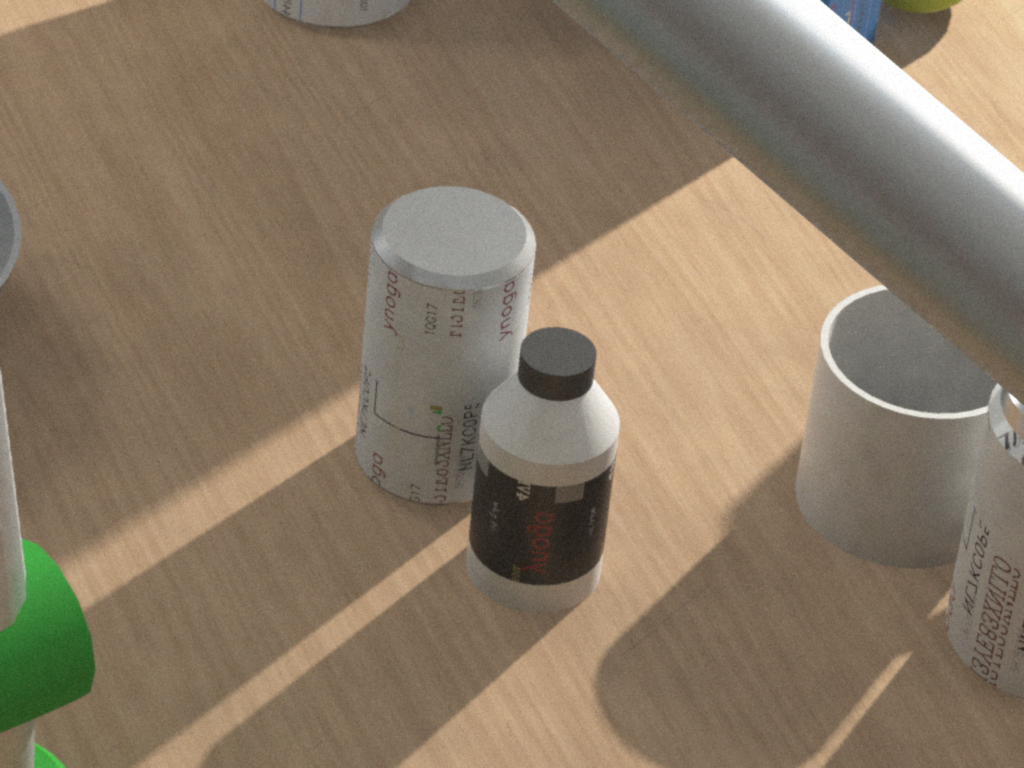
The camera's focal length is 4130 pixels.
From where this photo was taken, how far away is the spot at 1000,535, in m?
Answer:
approximately 1.60 m
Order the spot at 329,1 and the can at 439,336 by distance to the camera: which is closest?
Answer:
the can at 439,336
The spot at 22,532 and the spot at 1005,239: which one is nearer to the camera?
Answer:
the spot at 1005,239
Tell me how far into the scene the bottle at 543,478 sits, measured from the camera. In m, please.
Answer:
approximately 1.62 m
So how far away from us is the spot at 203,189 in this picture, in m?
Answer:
approximately 1.86 m
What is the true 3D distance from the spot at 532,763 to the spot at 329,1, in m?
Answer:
approximately 0.49 m
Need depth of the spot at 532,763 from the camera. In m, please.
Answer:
approximately 1.60 m
